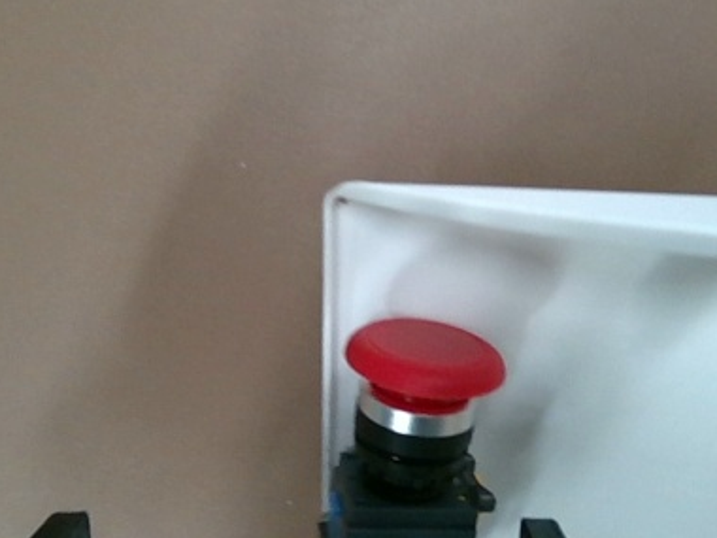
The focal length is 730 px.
Operator: please estimate depth for the button seen at (x=412, y=474)
A rough figure will do.
Robot: Relative to the camera, the button seen at (x=412, y=474) sits at a depth of 7 inches.
Operator: ok so the surface at (x=189, y=235) and the wall seen at (x=331, y=382), which one is further away from the camera in this shot
Robot: Between the surface at (x=189, y=235) and the wall seen at (x=331, y=382), the greater distance from the camera belongs to the surface at (x=189, y=235).
Operator: Is the surface at (x=651, y=157) further away from the camera than the surface at (x=242, y=399)? Reply YES or NO.
Robot: NO
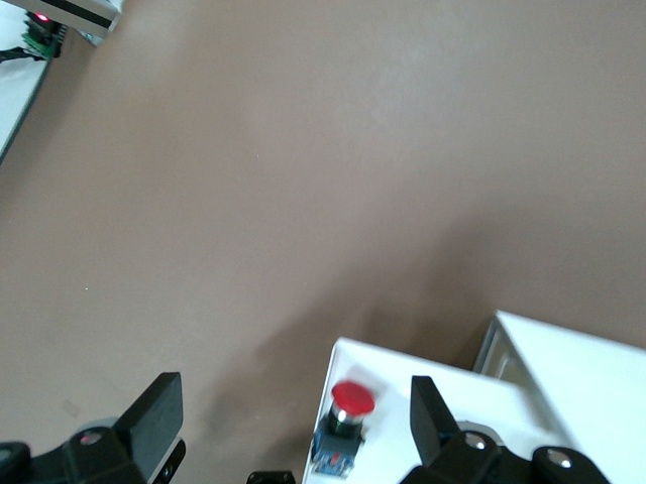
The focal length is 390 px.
Operator: please estimate depth for the button seen at (x=348, y=411)
A rough figure will do.
Robot: Relative to the camera, the button seen at (x=348, y=411) sits at a depth of 12 inches.
Operator: ok so the surface at (x=272, y=414) and the surface at (x=469, y=170), which one is further away from the camera in this shot
Robot: Between the surface at (x=272, y=414) and the surface at (x=469, y=170), the greater distance from the camera belongs to the surface at (x=272, y=414).
Operator: Is the surface at (x=102, y=389) further away from the camera than the surface at (x=275, y=104)? Reply YES or NO.
Robot: YES
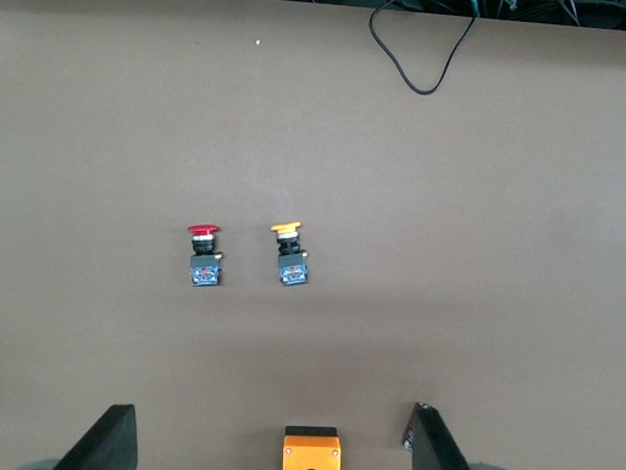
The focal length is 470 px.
Operator: please estimate depth for the button seen at (x=203, y=255)
A rough figure will do.
Robot: Relative to the camera, the button seen at (x=203, y=255) sits at a depth of 24 inches.
